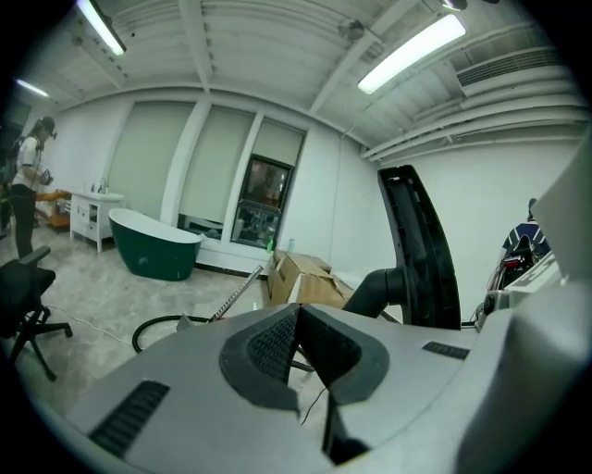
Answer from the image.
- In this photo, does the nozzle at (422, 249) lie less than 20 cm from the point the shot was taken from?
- yes
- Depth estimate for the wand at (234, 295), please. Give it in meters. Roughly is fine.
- approx. 0.60 m
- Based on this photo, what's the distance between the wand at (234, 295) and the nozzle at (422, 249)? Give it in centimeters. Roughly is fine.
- approx. 71 cm
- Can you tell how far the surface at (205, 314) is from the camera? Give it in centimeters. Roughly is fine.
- approx. 106 cm
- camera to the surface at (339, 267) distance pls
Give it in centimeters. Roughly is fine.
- approx. 245 cm
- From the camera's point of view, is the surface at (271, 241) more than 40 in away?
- yes
